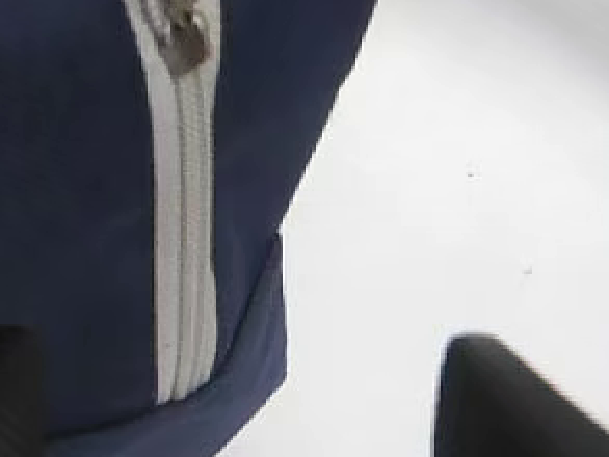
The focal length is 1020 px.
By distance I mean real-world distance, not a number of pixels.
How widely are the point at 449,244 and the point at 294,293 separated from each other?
7.0cm

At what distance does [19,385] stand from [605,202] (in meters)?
0.369

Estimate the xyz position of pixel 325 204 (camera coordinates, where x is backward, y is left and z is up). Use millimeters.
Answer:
(-399, -8, 9)

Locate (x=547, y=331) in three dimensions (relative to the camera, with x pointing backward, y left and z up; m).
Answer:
(-0.406, -0.093, -0.039)

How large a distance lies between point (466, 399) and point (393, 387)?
0.885 ft

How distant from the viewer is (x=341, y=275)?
0.389 m

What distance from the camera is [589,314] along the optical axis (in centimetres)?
41.4

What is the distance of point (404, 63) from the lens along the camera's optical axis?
0.437m

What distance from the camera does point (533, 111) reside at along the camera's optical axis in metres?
0.447

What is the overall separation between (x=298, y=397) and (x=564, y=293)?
12.1cm

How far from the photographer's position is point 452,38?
1.476ft

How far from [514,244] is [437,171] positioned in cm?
4.2

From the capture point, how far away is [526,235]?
1.378 feet

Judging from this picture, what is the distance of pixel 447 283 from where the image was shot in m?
0.401

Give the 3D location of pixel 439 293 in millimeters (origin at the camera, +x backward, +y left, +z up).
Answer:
(-398, -52, -25)

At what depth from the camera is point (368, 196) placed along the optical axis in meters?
0.407

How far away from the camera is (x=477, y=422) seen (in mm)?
108
